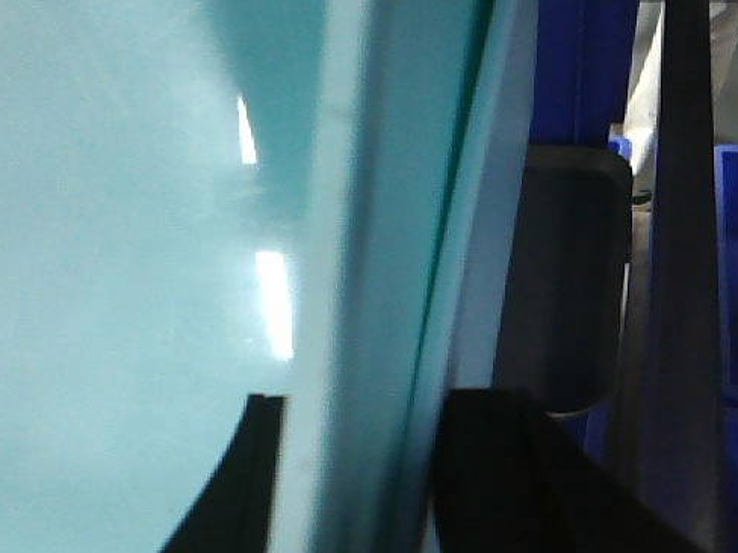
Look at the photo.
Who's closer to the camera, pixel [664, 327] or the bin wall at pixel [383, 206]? The bin wall at pixel [383, 206]
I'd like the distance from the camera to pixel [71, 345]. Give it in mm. 205 mm
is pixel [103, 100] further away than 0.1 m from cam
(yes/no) Yes
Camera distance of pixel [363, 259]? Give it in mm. 78 mm
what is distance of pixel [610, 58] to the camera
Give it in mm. 533 mm
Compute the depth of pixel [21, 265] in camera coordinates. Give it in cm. 20.8 cm
